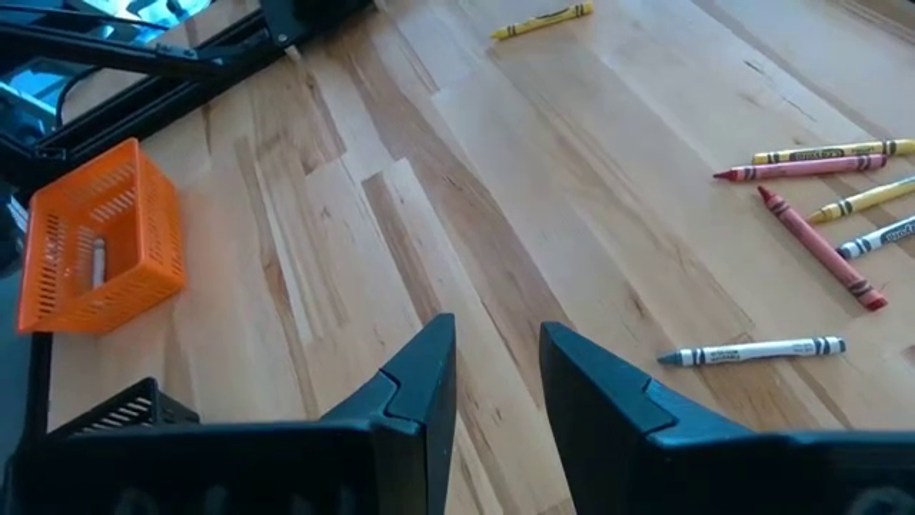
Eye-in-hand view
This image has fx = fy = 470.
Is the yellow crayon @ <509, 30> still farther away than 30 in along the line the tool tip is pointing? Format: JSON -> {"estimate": false}
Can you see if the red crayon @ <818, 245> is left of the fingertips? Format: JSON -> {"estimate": false}
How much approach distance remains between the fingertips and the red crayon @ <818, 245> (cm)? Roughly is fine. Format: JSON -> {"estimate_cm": 16}
